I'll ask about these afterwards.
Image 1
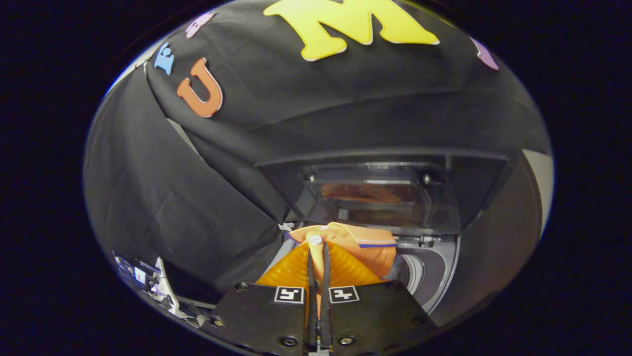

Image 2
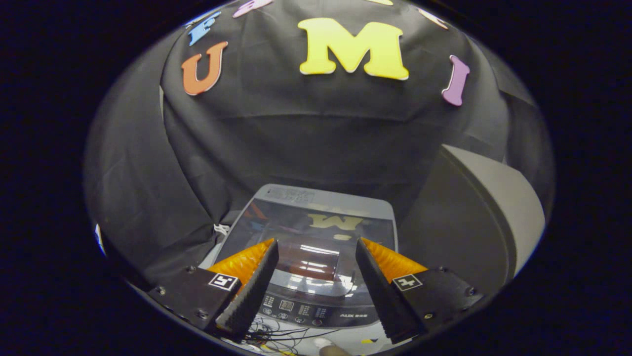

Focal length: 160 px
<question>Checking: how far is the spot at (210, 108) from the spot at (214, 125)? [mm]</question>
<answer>105 millimeters</answer>
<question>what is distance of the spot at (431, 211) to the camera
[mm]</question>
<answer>276 millimeters</answer>
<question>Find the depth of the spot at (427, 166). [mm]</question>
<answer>596 millimeters</answer>
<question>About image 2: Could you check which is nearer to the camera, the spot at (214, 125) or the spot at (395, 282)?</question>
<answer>the spot at (395, 282)</answer>
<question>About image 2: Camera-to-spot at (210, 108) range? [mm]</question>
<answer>512 millimeters</answer>
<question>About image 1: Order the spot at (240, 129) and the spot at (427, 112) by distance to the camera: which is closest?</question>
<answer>the spot at (427, 112)</answer>
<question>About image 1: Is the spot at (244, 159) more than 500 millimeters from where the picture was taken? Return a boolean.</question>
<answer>true</answer>
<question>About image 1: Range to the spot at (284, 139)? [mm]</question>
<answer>579 millimeters</answer>
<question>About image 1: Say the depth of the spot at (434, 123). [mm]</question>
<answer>362 millimeters</answer>
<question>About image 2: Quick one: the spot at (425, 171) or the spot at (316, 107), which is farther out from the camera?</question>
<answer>the spot at (425, 171)</answer>
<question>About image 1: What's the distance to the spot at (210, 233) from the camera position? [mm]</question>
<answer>671 millimeters</answer>
